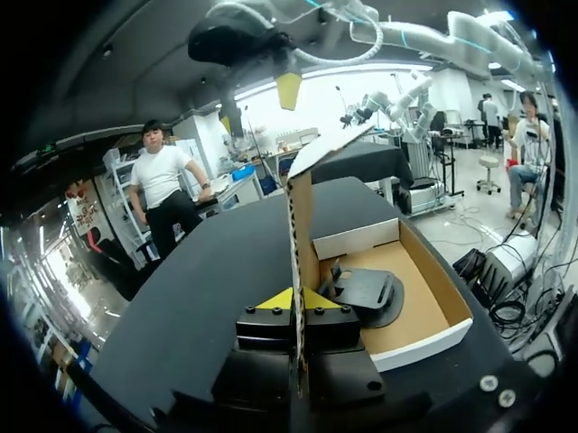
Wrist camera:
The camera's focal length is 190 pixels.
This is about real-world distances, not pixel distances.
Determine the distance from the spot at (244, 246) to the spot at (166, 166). 1.32 metres
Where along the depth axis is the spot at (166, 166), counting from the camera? 1.23 metres
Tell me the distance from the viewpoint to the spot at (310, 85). 3.60 metres
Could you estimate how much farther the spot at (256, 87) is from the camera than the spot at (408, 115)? 2.06 metres
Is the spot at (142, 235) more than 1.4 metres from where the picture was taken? Yes
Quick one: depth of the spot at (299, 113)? 3.94 metres
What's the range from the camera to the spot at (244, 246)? 0.45 metres
